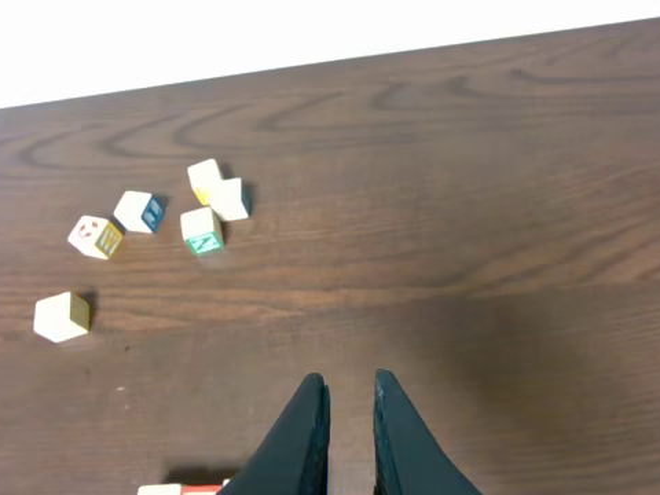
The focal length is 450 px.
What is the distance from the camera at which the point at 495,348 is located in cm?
35.2

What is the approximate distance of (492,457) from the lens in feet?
1.03

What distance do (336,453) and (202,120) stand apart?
0.41 metres

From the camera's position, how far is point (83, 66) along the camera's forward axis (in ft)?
1.86

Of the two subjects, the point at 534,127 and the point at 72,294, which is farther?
the point at 534,127

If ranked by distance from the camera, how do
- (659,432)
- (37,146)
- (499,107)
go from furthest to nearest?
(37,146), (499,107), (659,432)

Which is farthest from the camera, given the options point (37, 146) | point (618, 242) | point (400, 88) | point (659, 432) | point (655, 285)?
point (37, 146)

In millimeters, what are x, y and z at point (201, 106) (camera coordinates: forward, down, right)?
(561, -176, -160)

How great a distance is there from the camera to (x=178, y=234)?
459mm

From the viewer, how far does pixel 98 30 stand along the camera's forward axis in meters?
0.53

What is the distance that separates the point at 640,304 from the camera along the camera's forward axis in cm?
35.3

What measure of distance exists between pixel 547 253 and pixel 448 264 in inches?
3.43

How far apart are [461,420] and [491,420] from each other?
0.02 metres

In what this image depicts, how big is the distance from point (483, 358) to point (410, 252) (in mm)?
113

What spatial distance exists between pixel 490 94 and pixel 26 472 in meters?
0.57

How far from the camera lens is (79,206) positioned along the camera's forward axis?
500mm

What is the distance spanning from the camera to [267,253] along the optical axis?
43.1cm

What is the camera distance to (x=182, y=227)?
425 mm

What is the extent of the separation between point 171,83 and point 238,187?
249 millimetres

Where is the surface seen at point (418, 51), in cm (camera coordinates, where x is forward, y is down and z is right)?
(55.8, -24.8, 11.3)

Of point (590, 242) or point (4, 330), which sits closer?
point (590, 242)

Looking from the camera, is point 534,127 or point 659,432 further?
point 534,127

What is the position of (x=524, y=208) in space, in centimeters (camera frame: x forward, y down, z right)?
(41.6, -3.7, 18.4)
